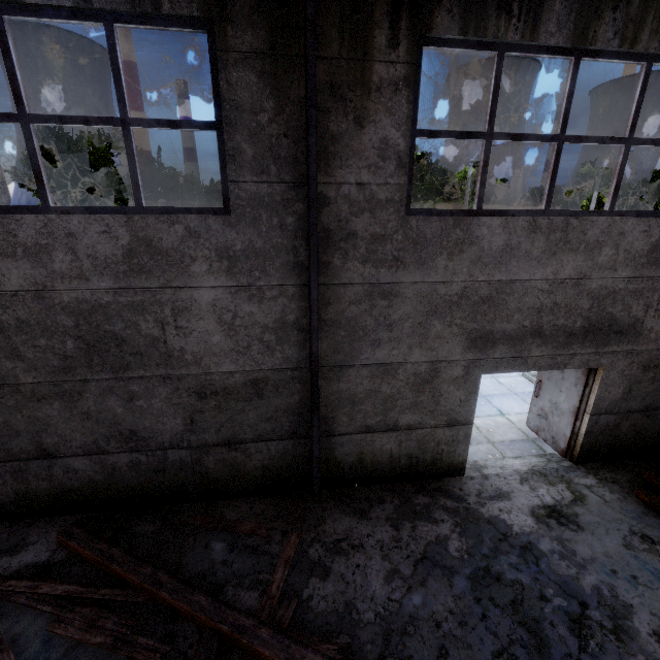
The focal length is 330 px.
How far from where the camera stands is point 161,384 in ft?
16.5

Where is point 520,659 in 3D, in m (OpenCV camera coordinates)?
(2.18, 3.78, 3.79)

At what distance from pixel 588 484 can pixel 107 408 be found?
858 cm

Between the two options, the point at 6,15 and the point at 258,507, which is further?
the point at 258,507

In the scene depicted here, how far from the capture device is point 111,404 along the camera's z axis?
5.03 meters

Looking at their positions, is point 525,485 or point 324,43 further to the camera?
point 525,485

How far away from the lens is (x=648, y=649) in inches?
153

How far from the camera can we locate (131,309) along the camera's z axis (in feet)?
15.1

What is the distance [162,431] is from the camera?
529 centimetres

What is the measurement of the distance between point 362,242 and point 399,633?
5014mm

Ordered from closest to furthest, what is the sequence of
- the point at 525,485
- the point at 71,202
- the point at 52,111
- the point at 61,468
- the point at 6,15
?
the point at 6,15
the point at 61,468
the point at 525,485
the point at 71,202
the point at 52,111

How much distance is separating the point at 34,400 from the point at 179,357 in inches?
86.5

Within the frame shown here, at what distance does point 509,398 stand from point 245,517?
7.69 m

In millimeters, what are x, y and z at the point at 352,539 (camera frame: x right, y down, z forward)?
(348, 3291, 5176)

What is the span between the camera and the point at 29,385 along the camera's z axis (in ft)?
15.6

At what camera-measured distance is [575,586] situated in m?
4.54

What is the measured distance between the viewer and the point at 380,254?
15.8ft

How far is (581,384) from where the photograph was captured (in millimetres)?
6461

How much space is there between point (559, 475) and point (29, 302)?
9.35 metres

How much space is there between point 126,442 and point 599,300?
321 inches

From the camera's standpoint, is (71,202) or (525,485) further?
(71,202)

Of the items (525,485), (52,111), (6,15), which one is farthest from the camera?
(52,111)

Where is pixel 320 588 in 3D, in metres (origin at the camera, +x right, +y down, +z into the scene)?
(-0.13, 3.52, 4.50)
